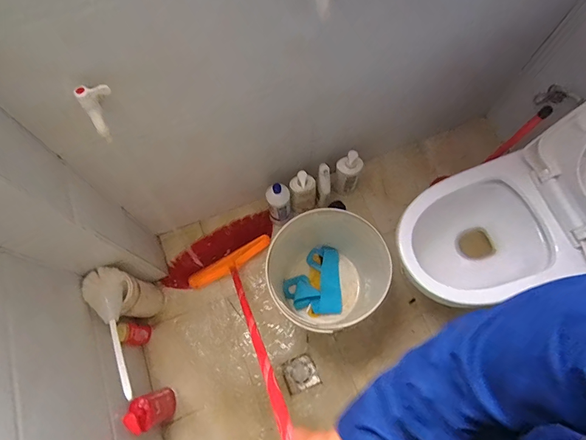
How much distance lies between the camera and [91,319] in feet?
2.985

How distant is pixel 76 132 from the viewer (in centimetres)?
94.3

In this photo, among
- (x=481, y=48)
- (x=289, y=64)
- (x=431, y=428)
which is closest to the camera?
(x=431, y=428)

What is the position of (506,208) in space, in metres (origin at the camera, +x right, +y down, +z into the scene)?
(0.578, -0.032, 0.965)

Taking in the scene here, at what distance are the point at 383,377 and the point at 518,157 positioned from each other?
75.6 centimetres

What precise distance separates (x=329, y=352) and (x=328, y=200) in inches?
19.75

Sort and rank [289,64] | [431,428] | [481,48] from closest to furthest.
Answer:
[431,428] → [289,64] → [481,48]

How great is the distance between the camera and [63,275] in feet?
2.820

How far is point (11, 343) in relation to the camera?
2.078 feet

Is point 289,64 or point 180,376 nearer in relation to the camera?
point 289,64

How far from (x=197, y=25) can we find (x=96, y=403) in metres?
0.937

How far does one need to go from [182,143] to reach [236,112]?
19.3 centimetres

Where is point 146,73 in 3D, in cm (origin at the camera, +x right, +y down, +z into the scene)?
(-39.5, -39.5, 96.5)

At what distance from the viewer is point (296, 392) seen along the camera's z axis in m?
1.120

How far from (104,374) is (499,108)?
1473mm

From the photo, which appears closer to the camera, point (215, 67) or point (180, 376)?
point (215, 67)

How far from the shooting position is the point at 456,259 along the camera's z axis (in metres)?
1.112

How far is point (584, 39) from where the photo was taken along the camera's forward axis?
0.846 meters

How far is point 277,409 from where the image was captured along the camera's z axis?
22.64 inches

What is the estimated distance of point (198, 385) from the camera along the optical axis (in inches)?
44.67

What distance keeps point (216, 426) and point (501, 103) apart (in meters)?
1.409

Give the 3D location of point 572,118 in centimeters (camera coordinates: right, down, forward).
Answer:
(61.3, -22.2, 78.1)

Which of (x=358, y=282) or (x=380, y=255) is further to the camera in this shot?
(x=358, y=282)
